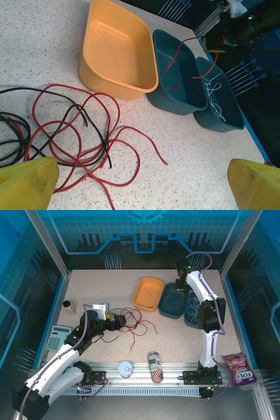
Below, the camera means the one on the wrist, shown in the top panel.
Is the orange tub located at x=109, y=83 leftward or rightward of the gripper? Left
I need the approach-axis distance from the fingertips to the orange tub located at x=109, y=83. 216 mm
